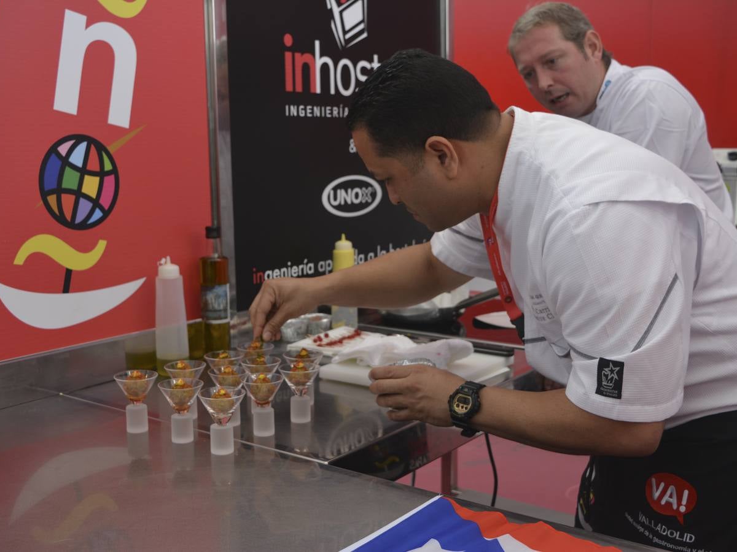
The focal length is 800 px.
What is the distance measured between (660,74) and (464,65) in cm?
289

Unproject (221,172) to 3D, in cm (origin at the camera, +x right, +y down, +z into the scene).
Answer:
(-40, -28, 219)

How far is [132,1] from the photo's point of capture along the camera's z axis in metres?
1.94

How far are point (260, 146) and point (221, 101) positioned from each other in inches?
7.5

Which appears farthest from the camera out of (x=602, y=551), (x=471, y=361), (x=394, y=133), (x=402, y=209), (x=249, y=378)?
(x=402, y=209)

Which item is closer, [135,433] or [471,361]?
[135,433]

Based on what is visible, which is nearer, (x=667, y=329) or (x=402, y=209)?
(x=667, y=329)

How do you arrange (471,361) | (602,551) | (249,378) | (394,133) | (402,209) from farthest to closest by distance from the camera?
1. (402,209)
2. (471,361)
3. (249,378)
4. (394,133)
5. (602,551)

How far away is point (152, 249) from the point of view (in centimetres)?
203

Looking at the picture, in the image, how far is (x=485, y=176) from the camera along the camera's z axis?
1.46 m

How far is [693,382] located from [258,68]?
148cm

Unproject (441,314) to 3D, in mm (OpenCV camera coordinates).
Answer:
(227, 120, 2488)

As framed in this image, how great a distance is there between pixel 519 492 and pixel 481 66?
3137 mm

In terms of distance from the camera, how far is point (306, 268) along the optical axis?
2524 mm

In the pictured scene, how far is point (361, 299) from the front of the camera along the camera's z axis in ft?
6.70

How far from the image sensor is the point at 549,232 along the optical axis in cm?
132

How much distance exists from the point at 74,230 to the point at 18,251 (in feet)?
0.46

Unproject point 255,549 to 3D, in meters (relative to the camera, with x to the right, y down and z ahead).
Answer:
(-0.16, 0.38, 1.12)

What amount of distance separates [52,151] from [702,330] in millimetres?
1401

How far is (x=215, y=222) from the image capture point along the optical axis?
2200 millimetres

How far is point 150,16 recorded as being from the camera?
1985 millimetres

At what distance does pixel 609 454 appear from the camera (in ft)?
4.39

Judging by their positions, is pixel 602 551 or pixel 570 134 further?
pixel 570 134
